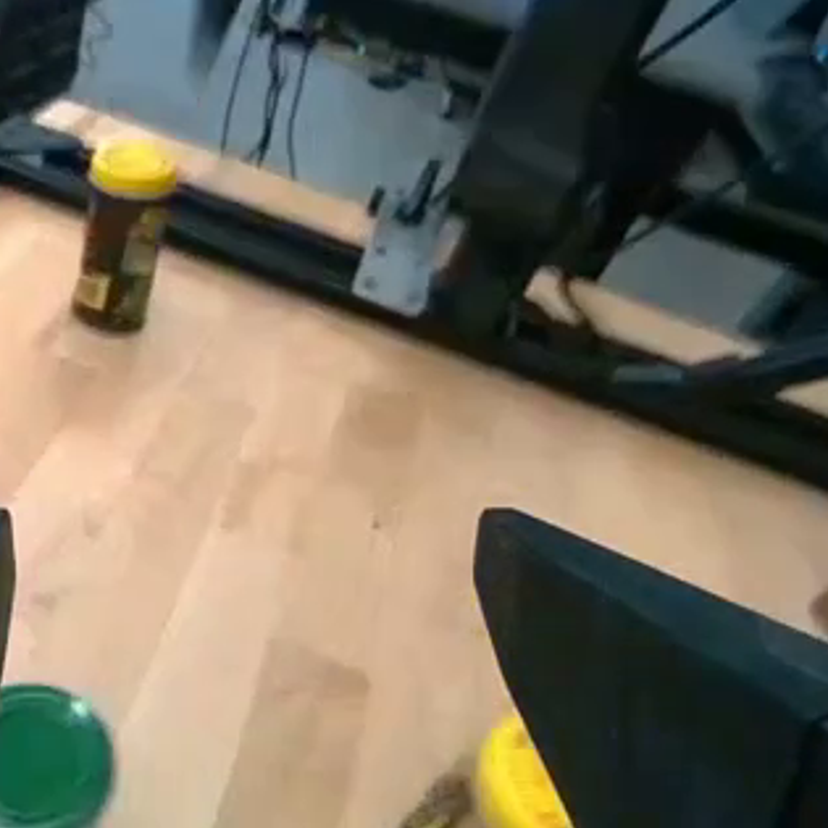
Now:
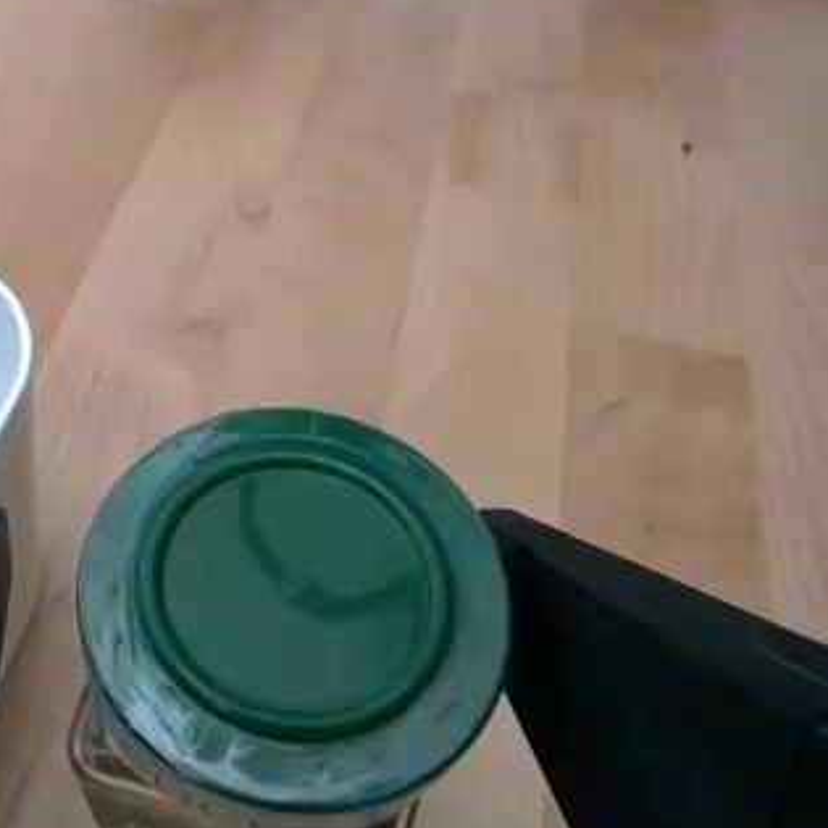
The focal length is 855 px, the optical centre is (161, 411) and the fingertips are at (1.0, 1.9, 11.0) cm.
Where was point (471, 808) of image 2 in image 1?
out of view
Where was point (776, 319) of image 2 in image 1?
[396, 651]
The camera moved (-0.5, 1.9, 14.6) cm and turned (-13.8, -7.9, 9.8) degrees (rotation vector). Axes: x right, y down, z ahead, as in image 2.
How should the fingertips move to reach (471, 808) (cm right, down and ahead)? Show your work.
Match in image 1: out of view, so can't triangulate
Depth ≈ 17.1 cm
Right of the camera = (x − centre x) × depth / focal length = (471 − 161) × 17.1 / 855 = 6.2 cm
Down from the camera = (y − centre y) × depth / focal length = (808 − 411) × 17.1 / 855 = 7.9 cm
Offset = (right, down, depth) − fingertips = (6.2, 7.9, 17.1) − (1.0, 1.9, 11.0) = (5.2, 6.0, 6.1) cm
Between the fingers? no
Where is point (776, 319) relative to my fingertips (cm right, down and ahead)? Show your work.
Match in image 1: (396, 651)
Lens distortion: small
Without the rotation = (396, 651) rotated by (13.8, 7.9, -9.8) degrees = (540, 392)
Parallax in x = 540 − 776 = -236 px
Pixels from centre = 540 − 161 = 379 px
Depth = (focal length × move right − pixels from centre × move ahead) / parallax = (855 × (-0.5) − 379 × 14.6) / (-236) = (-427.5 − 5533.4) / (-236) = -5960.9 / (-236) = 25.3 cm
Right of the camera ≈ 18.5 cm
Down from the camera ≈ -2.8 cm
Offset = (right, down, depth) − fingertips = (18.5, -2.8, 25.3) − (1.0, 1.9, 11.0) = (17.5, -4.7, 14.3) cm
Between the fingers? no
